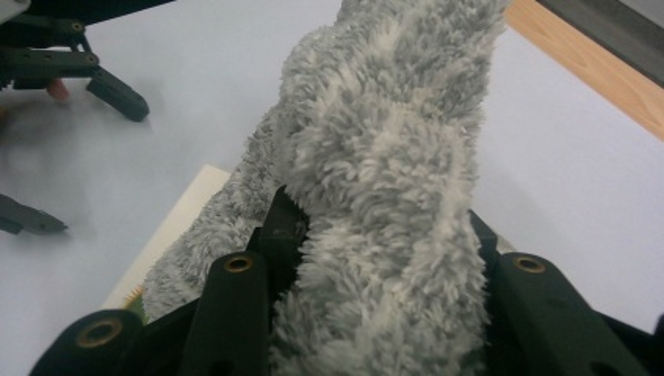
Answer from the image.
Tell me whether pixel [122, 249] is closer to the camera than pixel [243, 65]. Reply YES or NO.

YES

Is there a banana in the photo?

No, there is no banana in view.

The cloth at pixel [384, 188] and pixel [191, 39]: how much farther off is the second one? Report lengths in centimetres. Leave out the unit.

23.8

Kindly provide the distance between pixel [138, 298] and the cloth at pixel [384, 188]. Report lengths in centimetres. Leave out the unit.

16.9

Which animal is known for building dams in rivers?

The beaver

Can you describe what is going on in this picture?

A dark gripper in the foreground is holding a fluffy grey item above a pale surface. Parts of another dark gripper can be seen on the left. A strip of wood-like material runs along the upper right.

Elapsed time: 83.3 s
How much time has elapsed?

The elapsed time is 83.3 s.

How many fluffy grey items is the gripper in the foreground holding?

It is holding one fluffy grey item.

